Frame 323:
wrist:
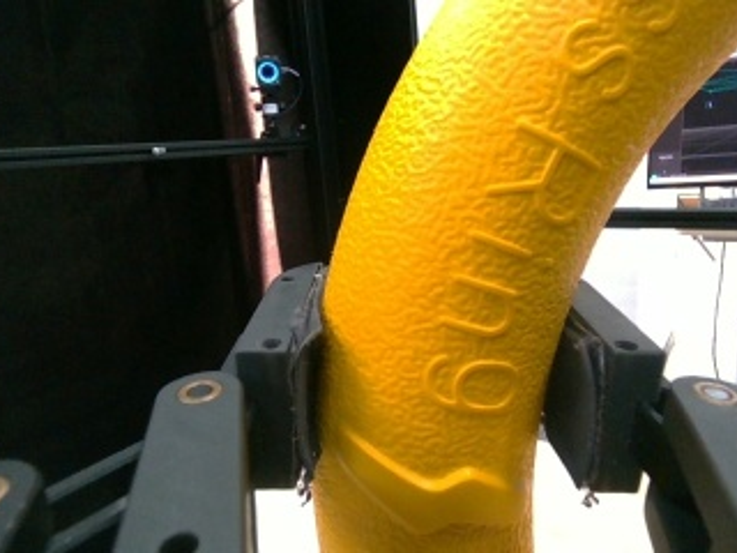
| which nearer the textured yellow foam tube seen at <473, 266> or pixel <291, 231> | the textured yellow foam tube seen at <473, 266> |
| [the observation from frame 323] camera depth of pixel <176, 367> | 134cm |
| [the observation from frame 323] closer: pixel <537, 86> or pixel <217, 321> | pixel <537, 86> |
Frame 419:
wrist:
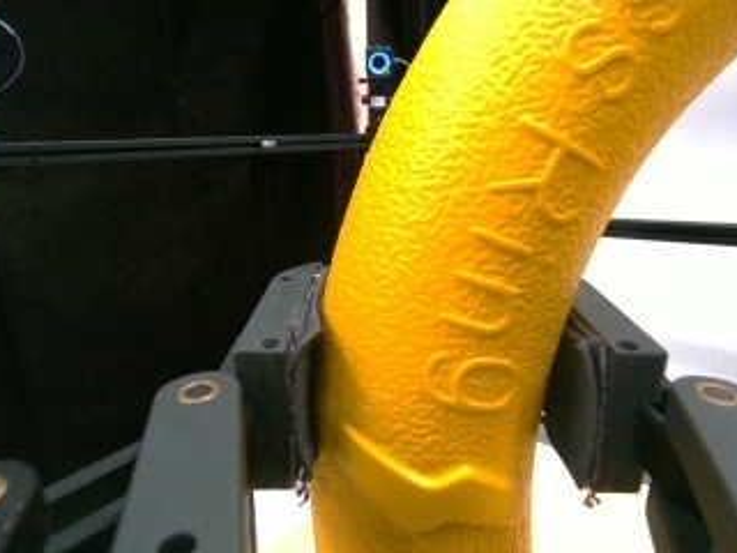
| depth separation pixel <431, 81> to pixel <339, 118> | 127cm |
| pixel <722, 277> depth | 141cm |
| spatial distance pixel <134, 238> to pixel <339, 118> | 60cm |
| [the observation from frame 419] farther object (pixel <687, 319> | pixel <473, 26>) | pixel <687, 319> |
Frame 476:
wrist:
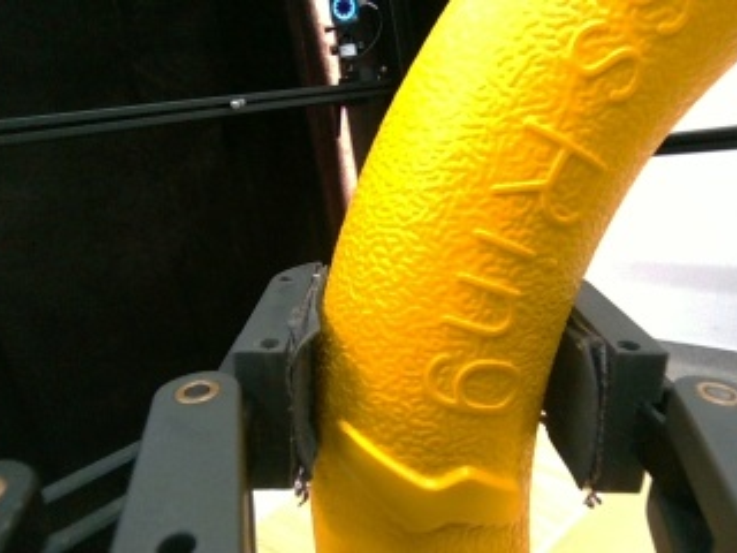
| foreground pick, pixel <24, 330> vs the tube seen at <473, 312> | the tube seen at <473, 312> |
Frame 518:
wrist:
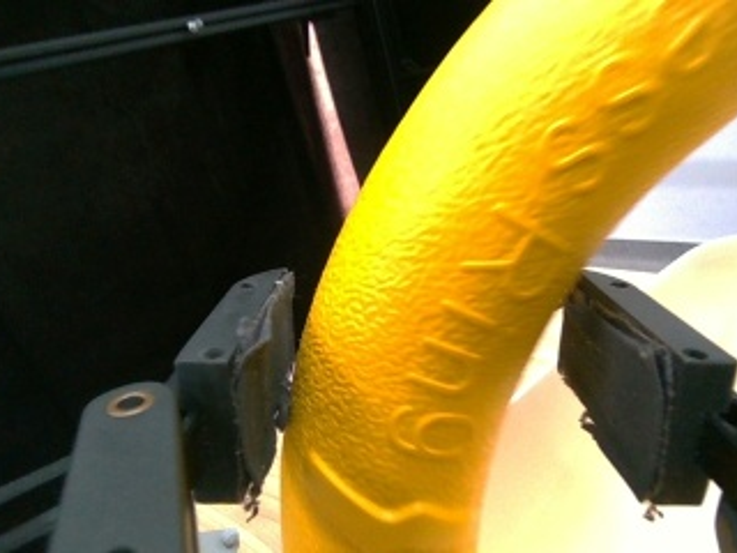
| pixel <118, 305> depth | 104cm |
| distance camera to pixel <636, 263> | 171cm |
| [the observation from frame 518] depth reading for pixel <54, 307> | 97cm |
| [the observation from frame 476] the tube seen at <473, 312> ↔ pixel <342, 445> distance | 3cm |
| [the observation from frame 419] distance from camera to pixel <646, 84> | 6cm |
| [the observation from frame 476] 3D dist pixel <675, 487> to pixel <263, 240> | 120cm |
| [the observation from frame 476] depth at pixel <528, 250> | 7cm |
